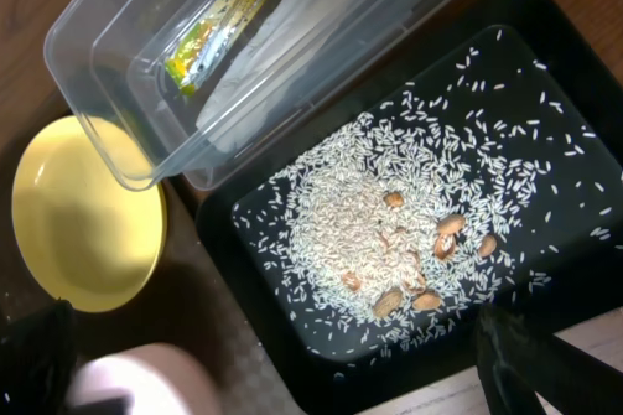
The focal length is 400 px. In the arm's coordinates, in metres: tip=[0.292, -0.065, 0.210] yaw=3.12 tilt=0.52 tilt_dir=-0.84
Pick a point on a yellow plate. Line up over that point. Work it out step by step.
Yellow plate: pixel (91, 224)
Going straight down, the gripper lands at: (376, 223)
Gap right in the picture ≈ -0.273 m
Gap up in the picture ≈ -0.019 m
Picture right, in the arm's axes = (cos(yaw), sin(yaw)) = (cos(3.12), sin(3.12)) = (-1.000, 0.022)
Picture up, in the arm's axes = (-sin(yaw), cos(yaw)) = (-0.022, -1.000)
Move = gap right × picture right + gap up × picture up = -0.273 × (-1.000, 0.022) + (-0.019) × (-0.022, -1.000) = (0.273, 0.013) m
New position = tip + move = (0.292, -0.065) + (0.273, 0.013) = (0.565, -0.052) m
Distance to move = √(0.273² + 0.013²) = 0.273 m
Lined up already (within 0.02 m)? 0.273 ≥ 0.02, so no
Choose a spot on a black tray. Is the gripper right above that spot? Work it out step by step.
Black tray: pixel (586, 292)
Going straight down, the gripper lands at: (376, 223)
Gap right in the picture ≈ 0.129 m
Gap up in the picture ≈ -0.036 m
Picture right, in the arm's axes = (cos(yaw), sin(yaw)) = (cos(3.12), sin(3.12)) = (-1.000, 0.022)
Picture up, in the arm's axes = (-sin(yaw), cos(yaw)) = (-0.022, -1.000)
Move = gap right × picture right + gap up × picture up = 0.129 × (-1.000, 0.022) + (-0.036) × (-0.022, -1.000) = (-0.128, 0.039) m
New position = tip + move = (0.292, -0.065) + (-0.128, 0.039) = (0.164, -0.026) m
Distance to move = √((-0.128)² + 0.039²) = 0.134 m
Lined up (within 0.02 m)? 0.134 ≥ 0.02, so no
